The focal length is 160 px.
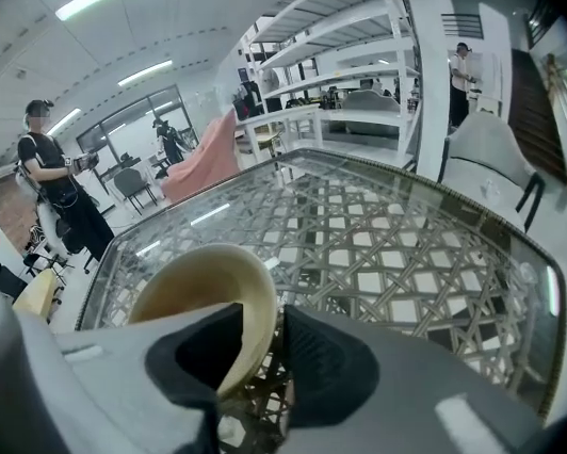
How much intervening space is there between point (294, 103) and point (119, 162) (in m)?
5.02

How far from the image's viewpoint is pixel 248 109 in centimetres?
444.9

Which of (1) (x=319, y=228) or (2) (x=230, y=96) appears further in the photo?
(2) (x=230, y=96)

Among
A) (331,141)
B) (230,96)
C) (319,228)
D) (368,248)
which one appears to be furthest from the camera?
(230,96)

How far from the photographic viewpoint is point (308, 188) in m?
0.30

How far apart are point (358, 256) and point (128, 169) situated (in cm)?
302.3

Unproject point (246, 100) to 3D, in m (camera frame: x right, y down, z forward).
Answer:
(-1.097, -4.146, 4.329)

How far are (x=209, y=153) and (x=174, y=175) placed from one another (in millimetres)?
279

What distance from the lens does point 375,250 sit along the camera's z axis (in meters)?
0.17

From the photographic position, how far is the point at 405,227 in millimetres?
186

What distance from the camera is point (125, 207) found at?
2.03 m

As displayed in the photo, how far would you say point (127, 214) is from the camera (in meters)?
2.40

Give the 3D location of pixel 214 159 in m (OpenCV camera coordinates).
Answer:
(-0.462, -0.468, 0.981)

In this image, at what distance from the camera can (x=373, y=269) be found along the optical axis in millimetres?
156

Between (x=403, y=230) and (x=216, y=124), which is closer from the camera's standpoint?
(x=403, y=230)

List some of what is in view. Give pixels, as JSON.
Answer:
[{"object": "bowl", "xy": [204, 289]}]

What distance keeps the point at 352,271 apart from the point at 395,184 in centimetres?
19.8

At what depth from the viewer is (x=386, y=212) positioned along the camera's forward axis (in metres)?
0.21
